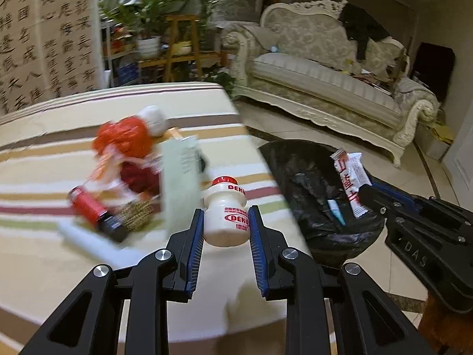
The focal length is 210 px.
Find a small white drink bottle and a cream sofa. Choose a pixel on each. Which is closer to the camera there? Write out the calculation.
Small white drink bottle: at (226, 217), depth ≈ 10.8 cm
Cream sofa: at (332, 78), depth ≈ 128.8 cm
Depths: 10.8 < 128.8
Closer: small white drink bottle
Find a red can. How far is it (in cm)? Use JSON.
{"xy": [87, 205], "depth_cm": 15.2}
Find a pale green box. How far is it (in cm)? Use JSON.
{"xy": [181, 183], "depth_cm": 17.0}
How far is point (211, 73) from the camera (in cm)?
152.4
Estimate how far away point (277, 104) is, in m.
1.601
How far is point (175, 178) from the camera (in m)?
0.170
